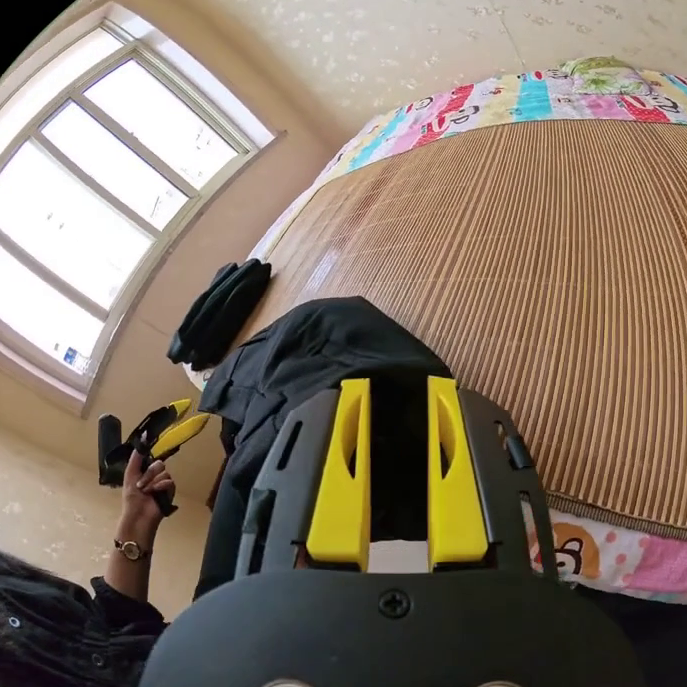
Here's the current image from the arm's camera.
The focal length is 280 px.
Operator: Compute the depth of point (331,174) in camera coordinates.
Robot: Approximately 115.7 cm.
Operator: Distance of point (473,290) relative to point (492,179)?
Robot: Approximately 30.3 cm.
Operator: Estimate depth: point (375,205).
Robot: Approximately 68.2 cm.
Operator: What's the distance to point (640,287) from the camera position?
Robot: Approximately 20.0 cm.
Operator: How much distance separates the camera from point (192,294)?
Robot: Approximately 147.5 cm.
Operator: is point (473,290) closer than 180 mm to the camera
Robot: No.
